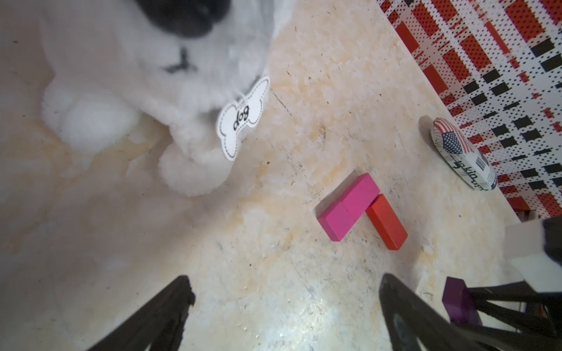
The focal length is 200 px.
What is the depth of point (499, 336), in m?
0.161
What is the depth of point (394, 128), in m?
0.318
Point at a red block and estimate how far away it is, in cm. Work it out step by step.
Location: (381, 213)
Edge pixels: (374, 201), (400, 246)
Apparent span = sqrt((400 - 374)^2 + (246 - 201)^2) = 52 px
Real span ≈ 6.0 cm
Distance = focal length * real span / apparent span = 200 * 6.0 / 52 = 23.1 cm
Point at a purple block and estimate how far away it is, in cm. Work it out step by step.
Location: (459, 305)
Edge pixels: (445, 309), (471, 297)
Apparent span = sqrt((471 - 445)^2 + (309 - 297)^2) = 29 px
Real span ≈ 2.9 cm
Distance = focal length * real span / apparent span = 200 * 2.9 / 29 = 20.0 cm
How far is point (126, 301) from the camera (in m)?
0.141
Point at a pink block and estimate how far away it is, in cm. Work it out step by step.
Location: (336, 221)
Edge pixels: (325, 231), (348, 213)
Apparent span = sqrt((348 - 325)^2 + (231 - 213)^2) = 29 px
Real span ≈ 3.3 cm
Distance = focal length * real span / apparent span = 200 * 3.3 / 29 = 22.8 cm
